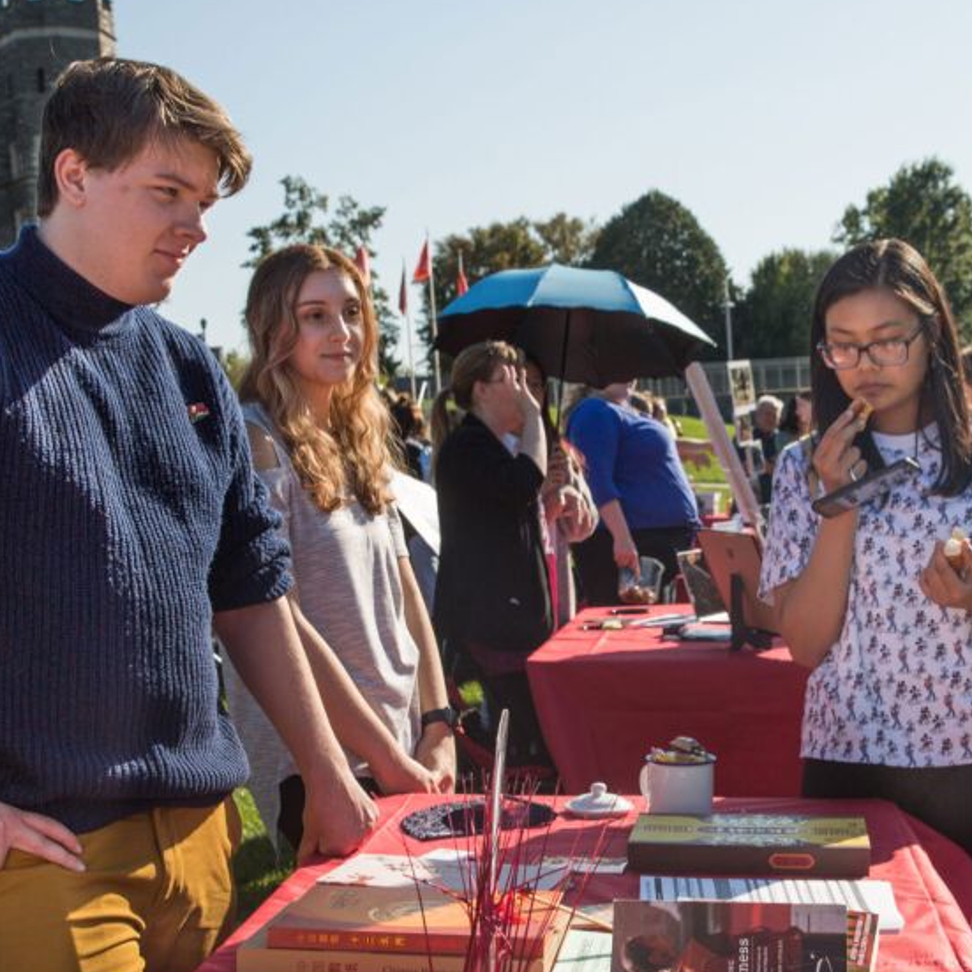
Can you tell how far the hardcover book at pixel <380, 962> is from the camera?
About 4.7 ft
